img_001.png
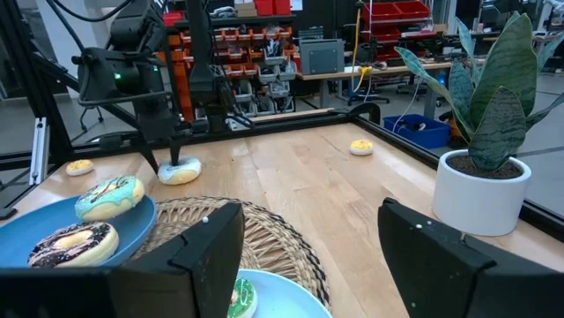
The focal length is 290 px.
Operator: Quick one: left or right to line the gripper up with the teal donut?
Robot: left
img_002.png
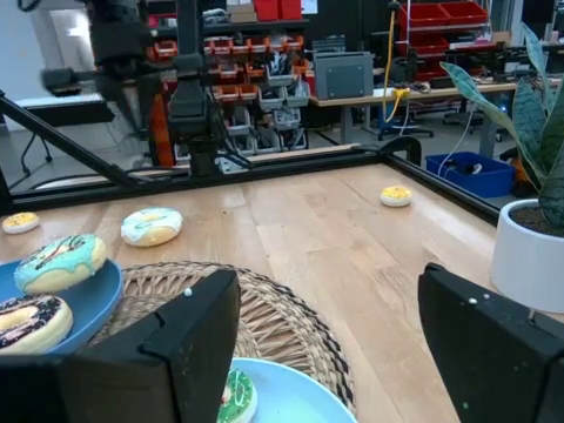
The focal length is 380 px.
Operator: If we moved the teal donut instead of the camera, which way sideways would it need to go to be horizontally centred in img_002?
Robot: right
